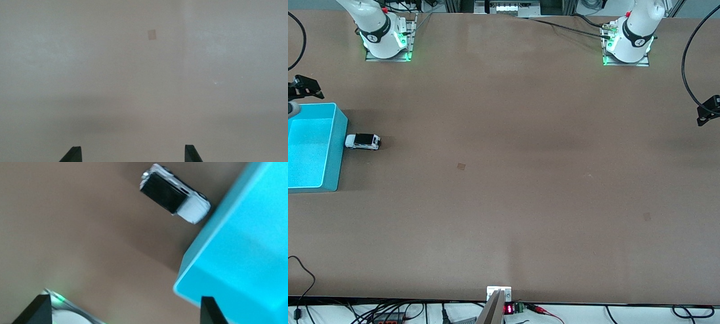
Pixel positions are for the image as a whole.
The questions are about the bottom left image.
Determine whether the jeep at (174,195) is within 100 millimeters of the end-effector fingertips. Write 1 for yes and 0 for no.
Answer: 0
